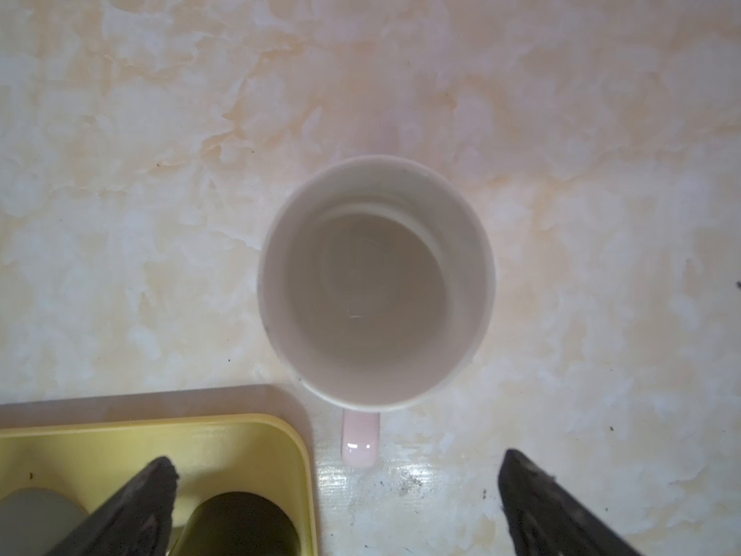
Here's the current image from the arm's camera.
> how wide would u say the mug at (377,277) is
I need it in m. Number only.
0.080
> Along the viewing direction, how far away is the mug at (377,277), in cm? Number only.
21.1
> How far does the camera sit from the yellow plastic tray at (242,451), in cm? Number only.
21.9
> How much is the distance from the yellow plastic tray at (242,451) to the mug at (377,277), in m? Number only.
0.139
